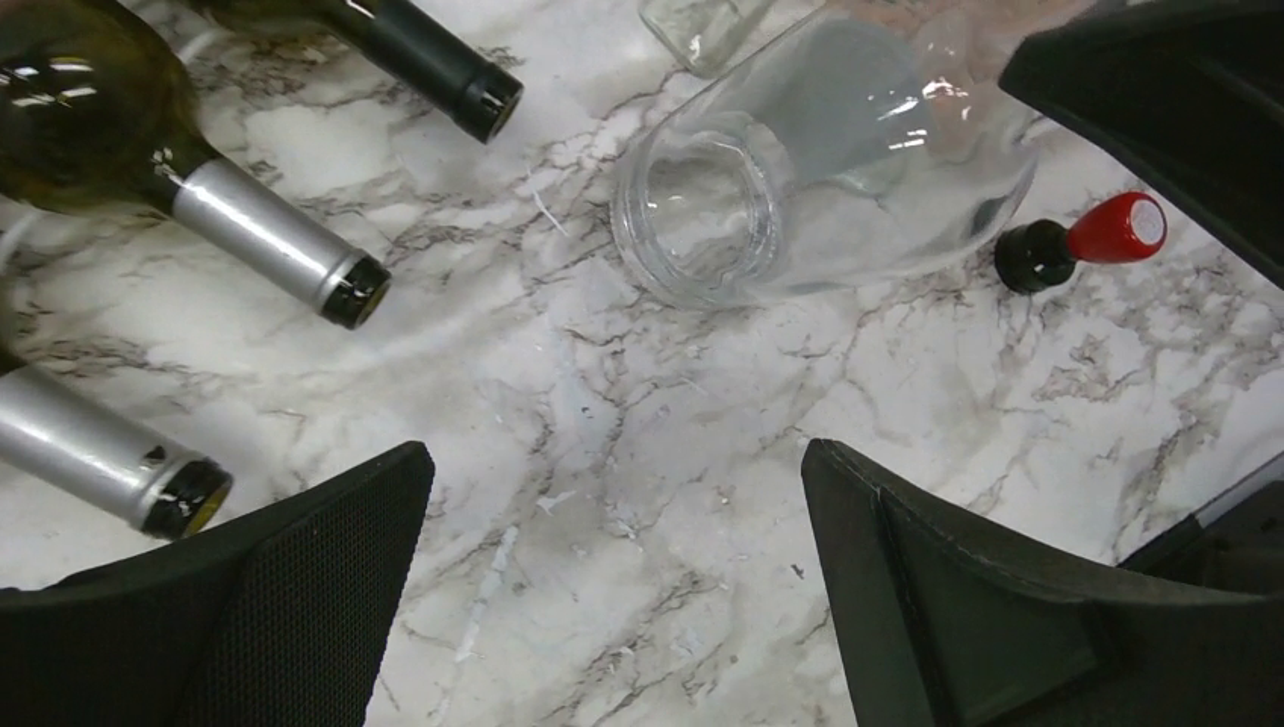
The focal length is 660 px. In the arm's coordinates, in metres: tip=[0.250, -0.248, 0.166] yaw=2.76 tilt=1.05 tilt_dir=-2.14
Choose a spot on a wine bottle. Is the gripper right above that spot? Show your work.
Wine bottle: at (68, 439)
Spot straight below the gripper: (521, 461)
Offset right in the image ≈ -0.145 m
Offset up in the image ≈ 0.005 m
Image right, in the arm's axes = (cos(yaw), sin(yaw)) = (cos(2.76), sin(2.76)) = (-0.928, 0.372)
Image up, in the arm's axes = (-sin(yaw), cos(yaw)) = (-0.372, -0.928)
Move = offset right * image right + offset up * image up = -0.145 * (-0.928, 0.372) + 0.005 * (-0.372, -0.928) = (0.133, -0.059) m
Goal = tip + move = (0.250, -0.248) + (0.133, -0.059) = (0.383, -0.307) m
Distance to move = sqrt(0.133^2 + (-0.059)^2) = 0.145 m
Lined up (within 0.02 m)? 0.145 >= 0.02, so no
